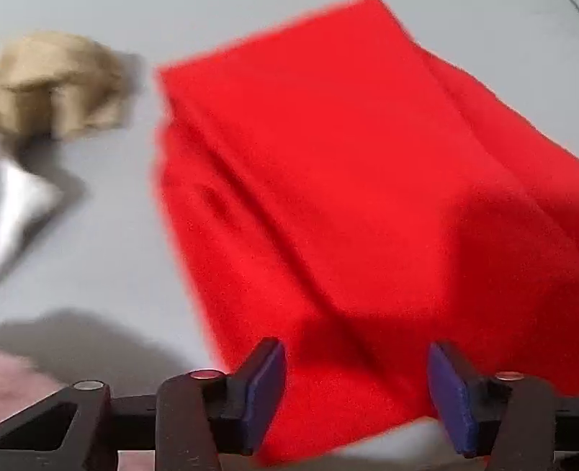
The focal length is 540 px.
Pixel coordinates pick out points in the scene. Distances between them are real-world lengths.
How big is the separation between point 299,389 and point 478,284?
0.084m

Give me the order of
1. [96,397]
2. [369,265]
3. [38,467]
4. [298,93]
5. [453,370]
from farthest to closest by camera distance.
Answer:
[298,93]
[369,265]
[453,370]
[96,397]
[38,467]

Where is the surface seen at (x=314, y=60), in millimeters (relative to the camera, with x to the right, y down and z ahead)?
(13, -101, 305)

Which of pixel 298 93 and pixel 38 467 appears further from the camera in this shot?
pixel 298 93

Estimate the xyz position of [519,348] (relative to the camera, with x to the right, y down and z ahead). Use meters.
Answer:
(0.089, 0.045, 0.196)

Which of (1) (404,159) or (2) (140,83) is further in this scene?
(2) (140,83)

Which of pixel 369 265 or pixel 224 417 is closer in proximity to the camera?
pixel 224 417

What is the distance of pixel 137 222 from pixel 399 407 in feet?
0.542

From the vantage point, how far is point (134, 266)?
26.3 centimetres

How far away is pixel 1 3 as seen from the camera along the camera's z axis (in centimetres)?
53.4

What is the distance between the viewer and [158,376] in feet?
0.736

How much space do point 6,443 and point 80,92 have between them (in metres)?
0.294

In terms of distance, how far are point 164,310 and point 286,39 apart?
180 millimetres

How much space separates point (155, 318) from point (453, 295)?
5.19 inches

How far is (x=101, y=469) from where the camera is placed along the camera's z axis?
0.080 m

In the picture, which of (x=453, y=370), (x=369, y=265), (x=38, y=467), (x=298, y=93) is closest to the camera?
(x=38, y=467)

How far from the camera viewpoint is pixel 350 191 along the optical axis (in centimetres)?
24.9

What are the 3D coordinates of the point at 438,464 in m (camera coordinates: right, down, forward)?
(0.057, 0.090, 0.195)

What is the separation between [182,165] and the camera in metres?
0.275

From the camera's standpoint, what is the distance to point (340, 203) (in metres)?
0.246

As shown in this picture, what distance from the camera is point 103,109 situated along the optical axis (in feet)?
1.153

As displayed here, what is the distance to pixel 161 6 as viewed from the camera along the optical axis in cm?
46.3

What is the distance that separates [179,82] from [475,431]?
0.276m
